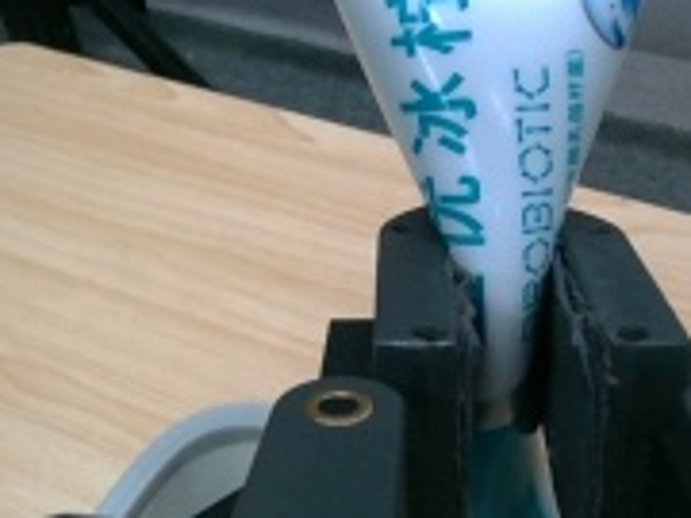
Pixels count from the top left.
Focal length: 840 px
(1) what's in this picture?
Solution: a black gripper is holding a white tube with teal writing above a light wooden table.
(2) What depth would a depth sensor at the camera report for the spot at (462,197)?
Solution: 8.7 centimeters
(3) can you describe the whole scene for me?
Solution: black gripper jaws are pinching a white tube printed with teal chinese characters and the word probiotic. behind it is a light wood-grain tabletop, with a grey rounded rim partly showing at the bottom. past the table edge, the background is grey and blurry.
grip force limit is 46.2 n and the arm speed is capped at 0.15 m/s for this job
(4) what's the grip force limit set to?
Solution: 46.2 n
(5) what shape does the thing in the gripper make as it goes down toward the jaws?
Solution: a tapering cone shape
